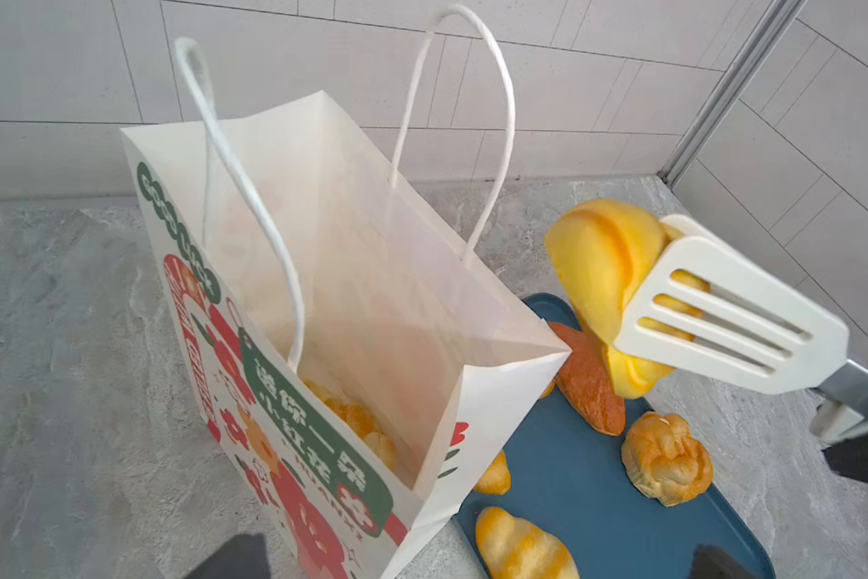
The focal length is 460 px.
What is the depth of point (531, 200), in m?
0.74
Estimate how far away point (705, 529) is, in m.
0.48
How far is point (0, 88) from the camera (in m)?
0.42
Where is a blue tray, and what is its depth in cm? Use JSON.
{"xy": [633, 539], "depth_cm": 44.7}
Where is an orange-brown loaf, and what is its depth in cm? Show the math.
Location: (669, 465)
Endpoints: (632, 482), (693, 438)
Size in the image = √((693 − 632)² + (482 − 438)²) = 75 px
Real size ≈ 8.0 cm
Depth = focal length × real size ÷ size in the image = 460 × 8.0 ÷ 75 = 49.1 cm
